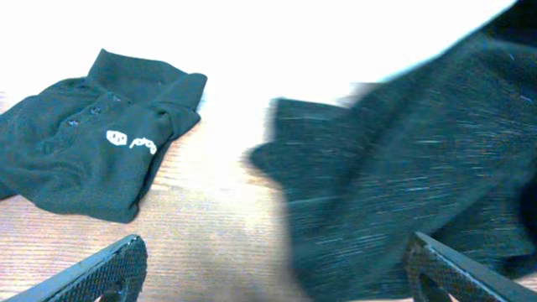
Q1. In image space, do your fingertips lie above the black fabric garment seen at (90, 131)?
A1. no

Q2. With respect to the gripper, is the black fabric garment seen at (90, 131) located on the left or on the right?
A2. left

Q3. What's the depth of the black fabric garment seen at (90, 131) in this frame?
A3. 32.6 cm

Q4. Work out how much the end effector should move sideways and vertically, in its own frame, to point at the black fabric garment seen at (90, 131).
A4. 21.8 cm left, then 5.0 cm down

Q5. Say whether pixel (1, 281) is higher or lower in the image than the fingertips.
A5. lower

